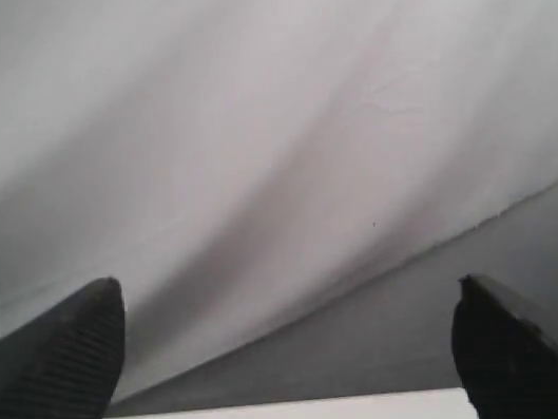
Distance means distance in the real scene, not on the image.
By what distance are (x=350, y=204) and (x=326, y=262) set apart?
8.8 cm

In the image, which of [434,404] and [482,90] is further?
[482,90]

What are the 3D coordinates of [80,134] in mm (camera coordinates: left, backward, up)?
(237, -625, 90)

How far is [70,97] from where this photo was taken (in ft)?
2.005

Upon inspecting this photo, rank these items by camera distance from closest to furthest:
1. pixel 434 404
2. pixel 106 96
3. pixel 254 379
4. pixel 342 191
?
pixel 434 404
pixel 106 96
pixel 342 191
pixel 254 379

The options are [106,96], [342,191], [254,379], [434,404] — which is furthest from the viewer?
[254,379]

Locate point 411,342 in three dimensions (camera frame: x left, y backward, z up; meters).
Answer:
(-0.195, -0.768, -0.195)

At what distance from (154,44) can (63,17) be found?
10.1cm

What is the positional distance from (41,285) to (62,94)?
0.247m

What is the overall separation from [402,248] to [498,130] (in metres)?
0.200

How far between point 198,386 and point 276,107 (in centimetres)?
41.2

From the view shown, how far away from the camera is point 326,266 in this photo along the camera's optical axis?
71.3cm

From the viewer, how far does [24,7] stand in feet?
1.897

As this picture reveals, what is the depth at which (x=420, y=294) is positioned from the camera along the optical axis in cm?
74.4

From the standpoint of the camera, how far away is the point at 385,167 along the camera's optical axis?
0.677 m

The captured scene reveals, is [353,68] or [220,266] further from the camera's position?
[220,266]

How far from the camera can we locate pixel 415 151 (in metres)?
0.675

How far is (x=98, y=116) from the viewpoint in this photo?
0.621m

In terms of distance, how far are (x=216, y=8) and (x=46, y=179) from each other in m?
0.289

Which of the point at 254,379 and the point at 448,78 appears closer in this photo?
the point at 448,78

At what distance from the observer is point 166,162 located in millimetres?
645

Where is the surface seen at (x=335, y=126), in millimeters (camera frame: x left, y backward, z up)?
(-72, -654, 106)

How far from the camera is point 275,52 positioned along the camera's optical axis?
619 millimetres
